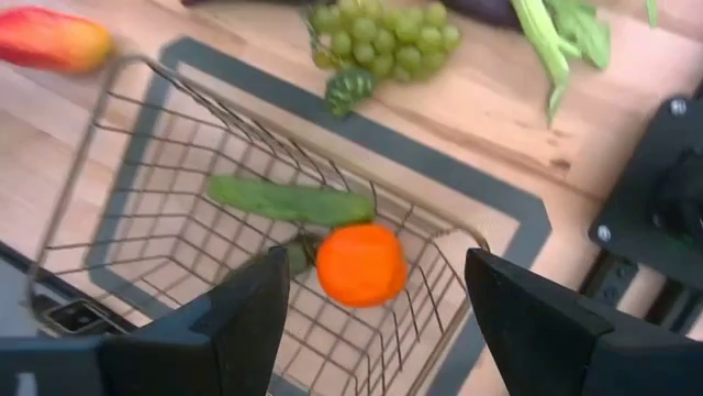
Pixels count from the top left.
Query: Do I correct left or right to get aligned with the basket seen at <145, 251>?
Result: left
Query: I need to know whether the orange fruit seen at <363, 265> is less than 0.1 m from the hand's fingertips.
Result: nope
Query: how far ahead of the gripper tips is the basket along its axis
Result: 0.251 m
